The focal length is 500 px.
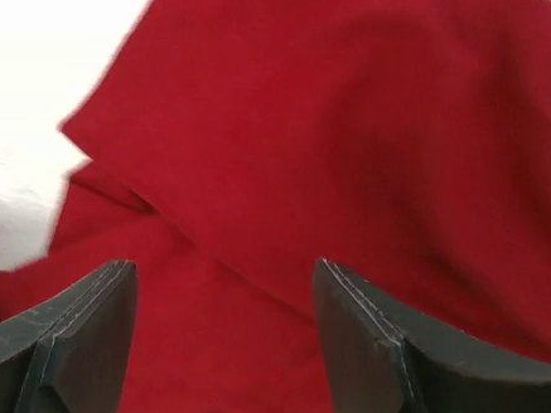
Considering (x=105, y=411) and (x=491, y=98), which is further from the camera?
(x=491, y=98)

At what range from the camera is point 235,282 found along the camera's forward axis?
0.799 ft

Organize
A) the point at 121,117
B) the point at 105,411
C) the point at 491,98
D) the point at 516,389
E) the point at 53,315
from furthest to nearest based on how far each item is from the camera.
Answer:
the point at 121,117
the point at 491,98
the point at 105,411
the point at 53,315
the point at 516,389

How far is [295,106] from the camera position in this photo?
231 mm

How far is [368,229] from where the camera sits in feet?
0.759

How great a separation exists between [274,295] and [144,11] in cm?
15.7

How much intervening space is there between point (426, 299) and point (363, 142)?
77 millimetres

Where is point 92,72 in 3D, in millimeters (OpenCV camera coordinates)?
(-98, -72, 256)

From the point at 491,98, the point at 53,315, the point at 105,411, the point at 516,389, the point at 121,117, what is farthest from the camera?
the point at 121,117

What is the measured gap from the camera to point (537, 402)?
4.9cm

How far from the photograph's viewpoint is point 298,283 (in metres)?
0.236

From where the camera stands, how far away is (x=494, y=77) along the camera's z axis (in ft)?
0.707

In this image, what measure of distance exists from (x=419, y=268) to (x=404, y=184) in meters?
0.039

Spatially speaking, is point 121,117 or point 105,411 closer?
point 105,411

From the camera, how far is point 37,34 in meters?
0.256

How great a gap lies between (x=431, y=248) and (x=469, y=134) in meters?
0.052

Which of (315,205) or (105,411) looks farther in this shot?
(315,205)

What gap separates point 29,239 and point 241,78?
0.154 metres

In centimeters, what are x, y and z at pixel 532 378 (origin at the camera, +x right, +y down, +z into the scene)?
(3.2, 2.1, 6.5)

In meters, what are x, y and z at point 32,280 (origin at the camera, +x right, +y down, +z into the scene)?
(-0.127, 0.039, 0.248)

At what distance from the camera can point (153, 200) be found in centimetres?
24.2

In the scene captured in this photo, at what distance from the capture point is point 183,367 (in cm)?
25.6

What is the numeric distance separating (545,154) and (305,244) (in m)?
0.108
